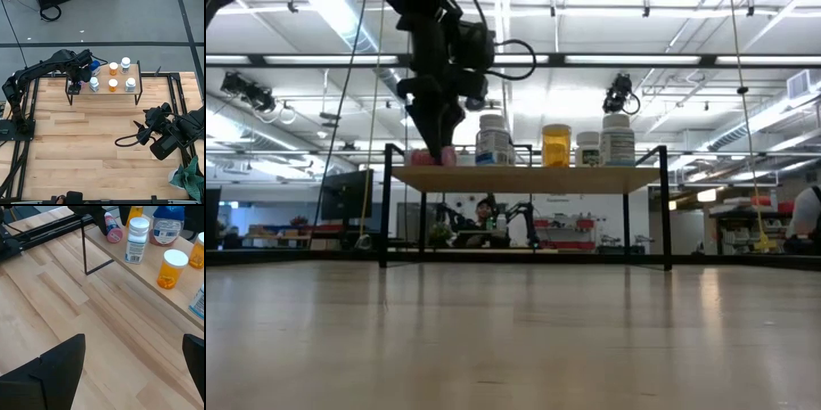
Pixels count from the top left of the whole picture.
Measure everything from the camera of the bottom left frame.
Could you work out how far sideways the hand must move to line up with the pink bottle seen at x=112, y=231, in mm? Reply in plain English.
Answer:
The left/right gap between the gripper fingers and the pink bottle seen at x=112, y=231 measures 25 mm left.
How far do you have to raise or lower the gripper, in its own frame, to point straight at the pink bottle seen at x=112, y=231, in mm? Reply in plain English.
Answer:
From the hand camera's perspective, the pink bottle seen at x=112, y=231 is offset from the gripper centerline by 74 mm up.
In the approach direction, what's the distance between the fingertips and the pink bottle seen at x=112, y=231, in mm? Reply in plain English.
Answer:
To be level with the pink bottle seen at x=112, y=231, the gripper must still advance 363 mm.
